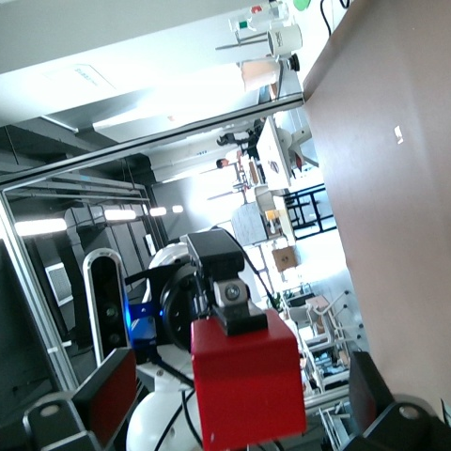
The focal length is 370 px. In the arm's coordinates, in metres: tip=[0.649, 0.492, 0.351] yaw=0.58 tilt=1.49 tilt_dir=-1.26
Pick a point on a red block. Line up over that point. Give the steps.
Red block: at (247, 381)
Spot straight below the gripper: (256, 356)
Offset right in the image ≈ 0.008 m (measured parallel to the ground, though from here the point appears left of the landing spot)
Offset up in the image ≈ 0.002 m
Image right, in the arm's axes = (cos(yaw), sin(yaw)) = (cos(0.58), sin(0.58)) = (0.836, 0.548)
Image up, in the arm's axes = (-sin(yaw), cos(yaw)) = (-0.548, 0.836)
Move = offset right * image right + offset up * image up = 0.008 * (0.836, 0.548) + 0.002 * (-0.548, 0.836) = (0.006, 0.006) m
Goal = tip + move = (0.649, 0.492) + (0.006, 0.006) = (0.655, 0.498) m
Length of the move = sqrt(0.006^2 + 0.006^2) = 0.008 m
Lined up before the move (within 0.02 m)? 0.008 < 0.02, so yes
